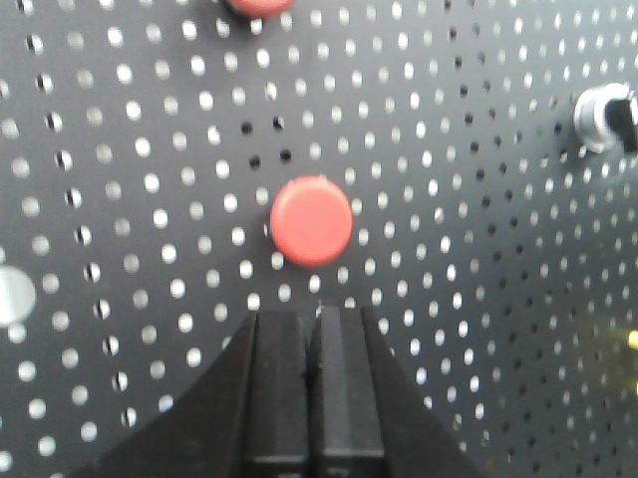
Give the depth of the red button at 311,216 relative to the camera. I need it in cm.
21.8 cm

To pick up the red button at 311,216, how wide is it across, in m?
0.038 m

